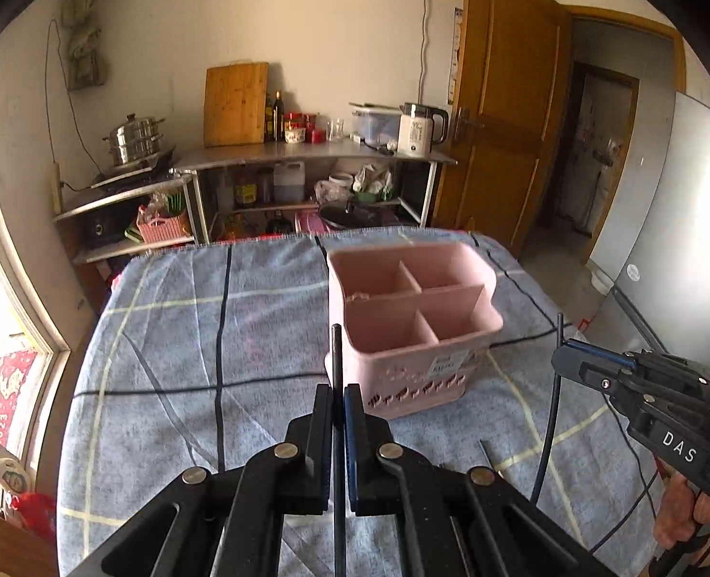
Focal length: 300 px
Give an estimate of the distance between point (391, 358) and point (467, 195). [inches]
About 58.6 inches apart.
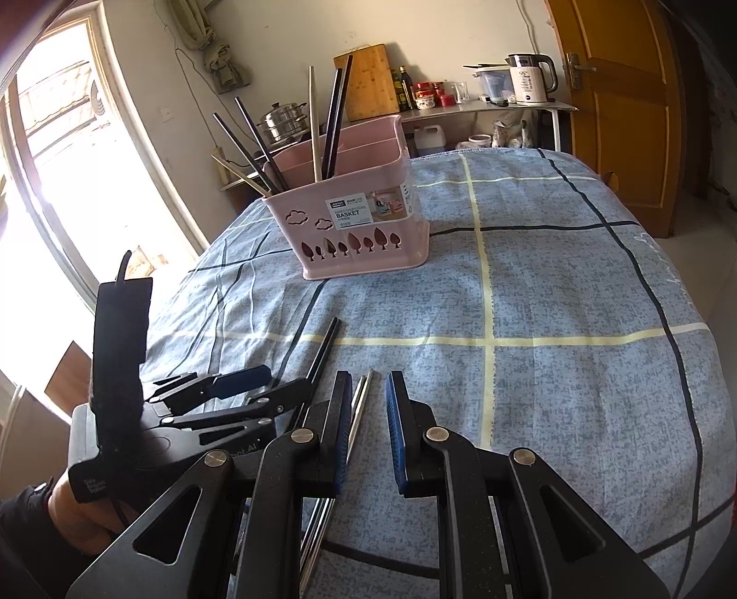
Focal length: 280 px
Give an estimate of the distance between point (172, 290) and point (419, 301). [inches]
About 19.1 inches apart.
